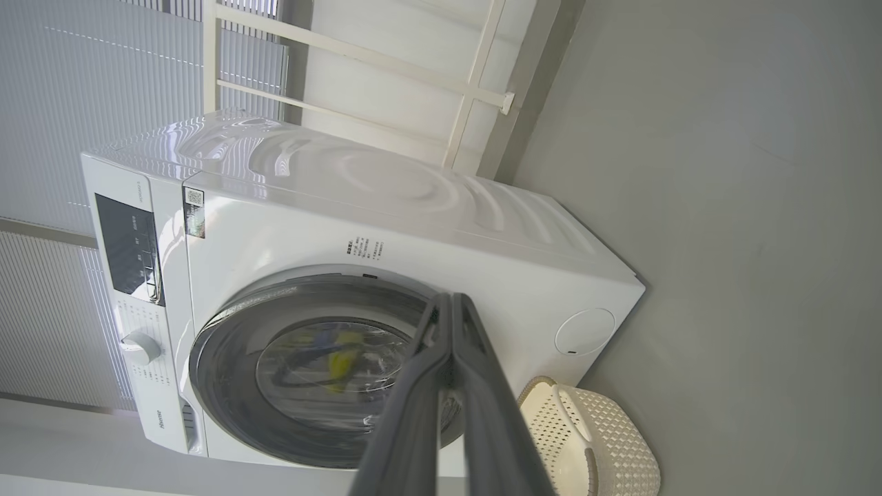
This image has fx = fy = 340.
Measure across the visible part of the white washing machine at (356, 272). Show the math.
Real span ≈ 79.4 cm
Edges: (119, 332), (573, 218)
Span in pixels = √((573 − 119)² + (332 − 218)²) = 468 px
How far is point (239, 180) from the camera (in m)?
0.427
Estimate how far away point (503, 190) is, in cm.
72.8
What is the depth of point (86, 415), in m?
1.602
